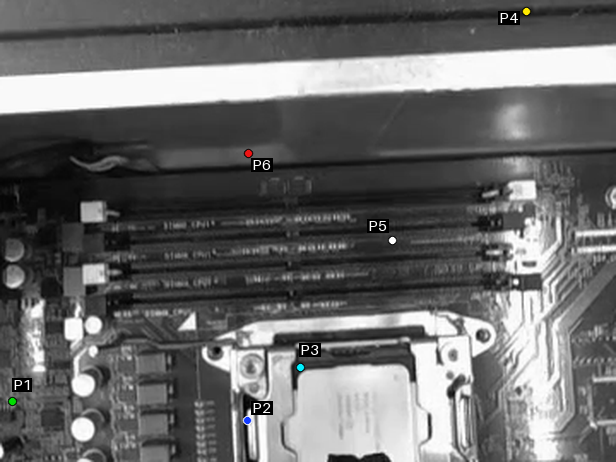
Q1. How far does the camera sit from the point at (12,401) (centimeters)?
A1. 23.7

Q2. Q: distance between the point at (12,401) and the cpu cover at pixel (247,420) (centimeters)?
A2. 8.2

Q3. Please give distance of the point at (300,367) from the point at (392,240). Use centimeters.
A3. 5.4

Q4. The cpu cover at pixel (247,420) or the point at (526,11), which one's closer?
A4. point at (526,11)

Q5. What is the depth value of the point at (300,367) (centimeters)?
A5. 23.2

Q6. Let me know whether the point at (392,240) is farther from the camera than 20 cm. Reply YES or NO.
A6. YES.

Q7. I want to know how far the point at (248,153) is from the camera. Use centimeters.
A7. 21.5

